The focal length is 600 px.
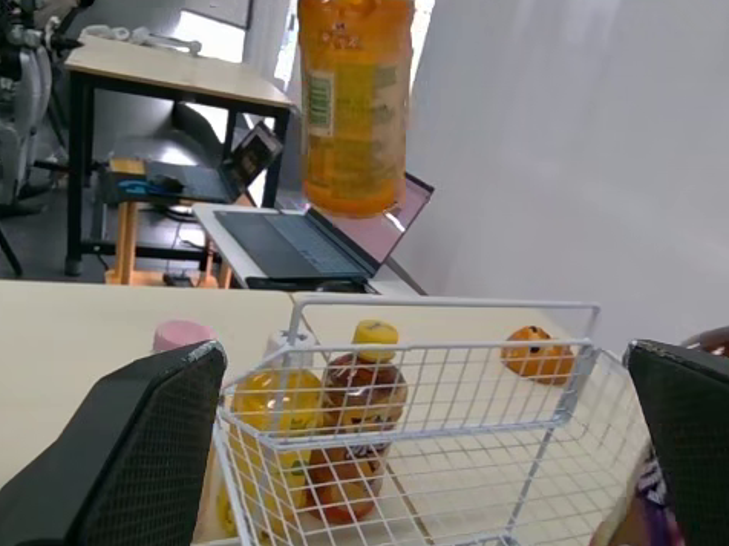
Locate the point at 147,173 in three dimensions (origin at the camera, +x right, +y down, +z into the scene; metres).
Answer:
(-0.617, -0.280, 1.741)

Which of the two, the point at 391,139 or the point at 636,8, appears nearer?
the point at 391,139

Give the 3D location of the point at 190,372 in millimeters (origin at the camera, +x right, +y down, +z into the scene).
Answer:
(-25, 14, 85)

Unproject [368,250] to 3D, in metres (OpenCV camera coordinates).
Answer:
(0.008, -0.044, 1.226)

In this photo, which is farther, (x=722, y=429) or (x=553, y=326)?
(x=553, y=326)

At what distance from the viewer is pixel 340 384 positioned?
0.404 m

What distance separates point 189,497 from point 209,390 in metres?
0.017

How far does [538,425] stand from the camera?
367mm

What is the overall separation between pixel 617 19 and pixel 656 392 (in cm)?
100.8

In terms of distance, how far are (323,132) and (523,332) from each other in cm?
46.7

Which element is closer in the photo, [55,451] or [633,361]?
[55,451]

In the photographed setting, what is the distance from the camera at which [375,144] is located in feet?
1.026

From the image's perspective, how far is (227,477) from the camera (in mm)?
222

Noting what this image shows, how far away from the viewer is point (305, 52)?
30.0 cm

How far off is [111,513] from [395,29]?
0.268 m

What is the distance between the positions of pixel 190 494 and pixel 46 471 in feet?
0.087

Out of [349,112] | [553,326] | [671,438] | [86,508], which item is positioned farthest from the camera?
[553,326]

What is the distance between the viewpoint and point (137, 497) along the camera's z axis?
6.7 cm

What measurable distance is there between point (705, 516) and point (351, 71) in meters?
0.254

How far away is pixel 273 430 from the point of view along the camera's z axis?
30.2 cm

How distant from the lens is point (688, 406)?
3.30 inches

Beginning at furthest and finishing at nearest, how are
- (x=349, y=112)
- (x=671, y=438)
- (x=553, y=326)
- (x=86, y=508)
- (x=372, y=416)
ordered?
(x=553, y=326) > (x=372, y=416) > (x=349, y=112) > (x=671, y=438) > (x=86, y=508)

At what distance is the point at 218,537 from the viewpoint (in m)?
0.401
